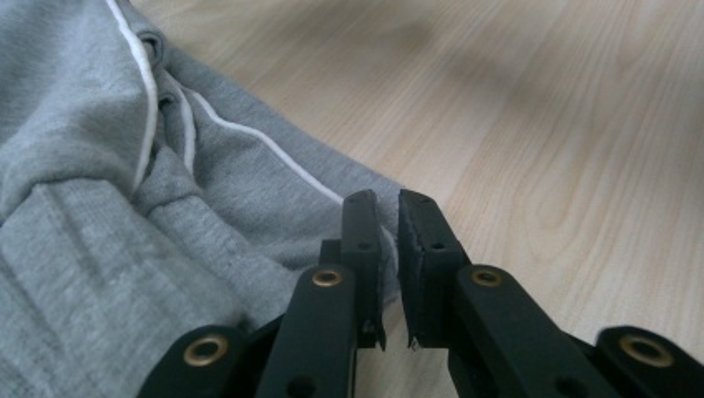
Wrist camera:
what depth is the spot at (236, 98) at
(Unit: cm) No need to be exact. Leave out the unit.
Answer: 13
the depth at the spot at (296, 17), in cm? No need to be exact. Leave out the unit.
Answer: 18
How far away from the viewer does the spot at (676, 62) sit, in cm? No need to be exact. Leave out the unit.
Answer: 18
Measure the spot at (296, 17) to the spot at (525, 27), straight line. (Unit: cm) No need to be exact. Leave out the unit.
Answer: 12
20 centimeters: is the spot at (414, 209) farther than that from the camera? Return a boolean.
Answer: False
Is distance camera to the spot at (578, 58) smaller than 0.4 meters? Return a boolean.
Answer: True
